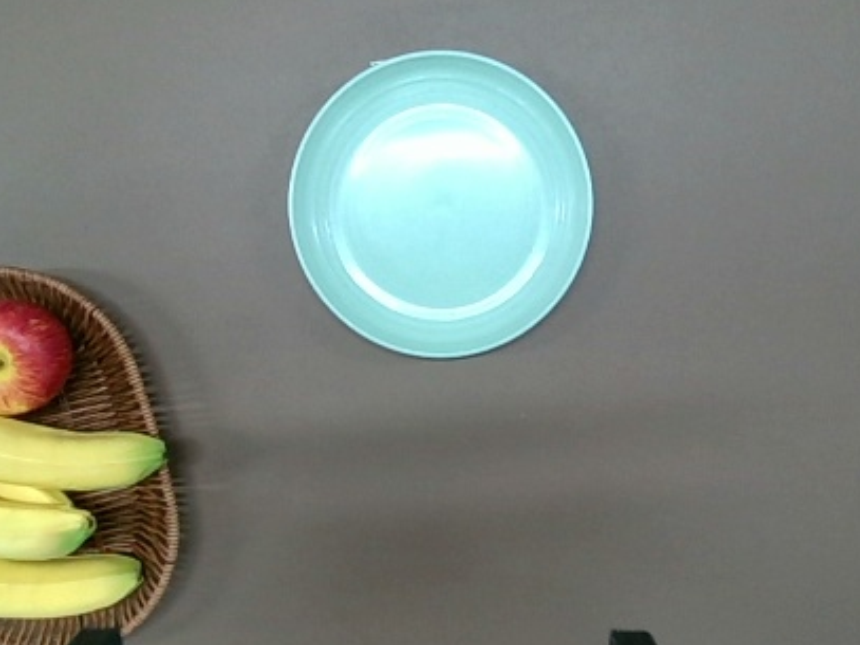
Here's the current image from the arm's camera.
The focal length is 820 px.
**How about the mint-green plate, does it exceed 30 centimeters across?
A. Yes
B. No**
B

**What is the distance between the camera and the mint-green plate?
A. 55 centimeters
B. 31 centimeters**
A

